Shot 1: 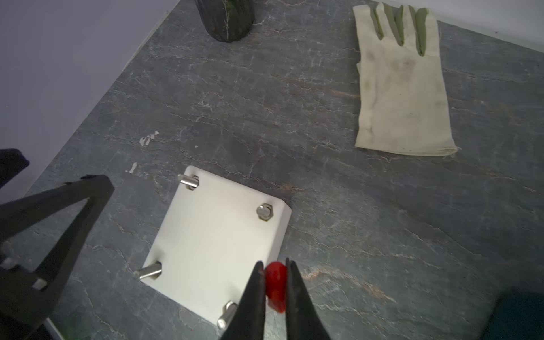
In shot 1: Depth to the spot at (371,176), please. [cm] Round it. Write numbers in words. twenty-seven centimetres
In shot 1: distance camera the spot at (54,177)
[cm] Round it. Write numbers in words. thirty-five centimetres
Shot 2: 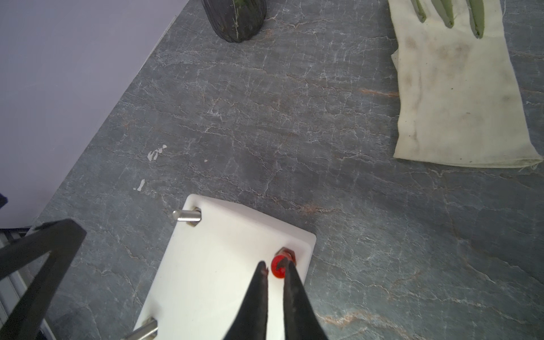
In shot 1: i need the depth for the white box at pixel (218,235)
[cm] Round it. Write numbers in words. seventeen centimetres
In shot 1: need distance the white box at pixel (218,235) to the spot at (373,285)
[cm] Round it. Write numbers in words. twenty centimetres
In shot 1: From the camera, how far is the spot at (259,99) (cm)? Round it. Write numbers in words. thirty-three centimetres
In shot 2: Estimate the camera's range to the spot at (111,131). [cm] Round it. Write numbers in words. thirty-six centimetres
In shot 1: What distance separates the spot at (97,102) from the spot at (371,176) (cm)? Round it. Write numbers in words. fifty-four centimetres
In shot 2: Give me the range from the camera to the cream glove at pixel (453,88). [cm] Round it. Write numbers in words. twenty-two centimetres
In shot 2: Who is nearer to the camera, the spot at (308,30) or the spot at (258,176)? the spot at (258,176)
